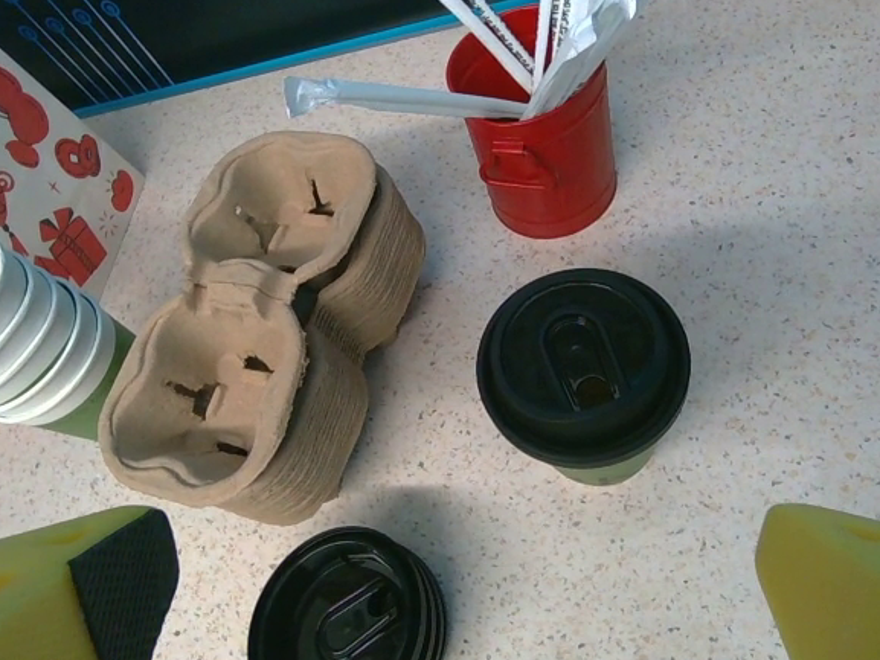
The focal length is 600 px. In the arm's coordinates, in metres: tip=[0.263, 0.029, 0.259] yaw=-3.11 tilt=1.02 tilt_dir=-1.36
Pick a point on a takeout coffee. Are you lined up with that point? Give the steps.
Takeout coffee: pixel (583, 369)
Where the gripper would land if lowered straight down: (598, 623)
Offset right in the picture ≈ 0.015 m, after correcting for the viewing angle (in raw pixels, the point is left of the landing spot)
Offset up in the picture ≈ 0.086 m
Picture right, in the arm's axes = (cos(yaw), sin(yaw)) = (cos(-3.11), sin(-3.11)) = (-1.000, -0.032)
Picture up, in the arm's axes = (-sin(yaw), cos(yaw)) = (0.032, -1.000)
Move = offset right × picture right + offset up × picture up = 0.015 × (-1.000, -0.032) + 0.086 × (0.032, -1.000) = (-0.012, -0.086) m
Goal = tip + move = (0.263, 0.029) + (-0.012, -0.086) = (0.251, -0.057) m
Distance to move = √((-0.012)² + (-0.086)²) = 0.087 m
Lined up (within 0.02 m)? 0.087 ≥ 0.02, so no
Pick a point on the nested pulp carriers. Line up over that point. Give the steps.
Nested pulp carriers: pixel (260, 339)
Where the gripper would land if lowered straight down: (598, 623)
Offset right in the picture ≈ -0.149 m
Offset up in the picture ≈ 0.132 m
Picture right, in the arm's axes = (cos(yaw), sin(yaw)) = (cos(-3.11), sin(-3.11)) = (-1.000, -0.032)
Picture up, in the arm's axes = (-sin(yaw), cos(yaw)) = (0.032, -1.000)
Move = offset right × picture right + offset up × picture up = -0.149 × (-1.000, -0.032) + 0.132 × (0.032, -1.000) = (0.153, -0.127) m
Goal = tip + move = (0.263, 0.029) + (0.153, -0.127) = (0.416, -0.098) m
Distance to move = √(0.153² + (-0.127)²) = 0.199 m
Lined up before the move (within 0.02 m)? 0.199 ≥ 0.02, so no
